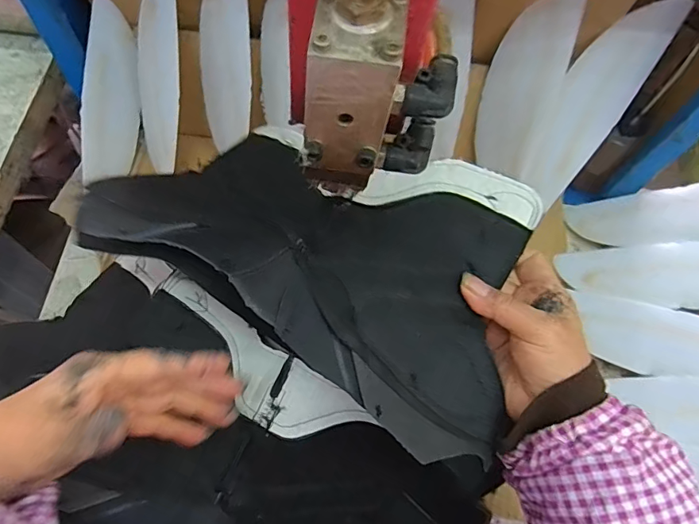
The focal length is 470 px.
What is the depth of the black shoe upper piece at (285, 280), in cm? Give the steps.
Edges: (80, 200), (506, 280)
Actual size ~ 30.3 cm
Size in the image = sqrt((506 - 80)**2 + (280 - 200)**2) = 433 px
Distance = focal length * actual size / size in the image = 470 * 30.3 / 433 = 32.9 cm
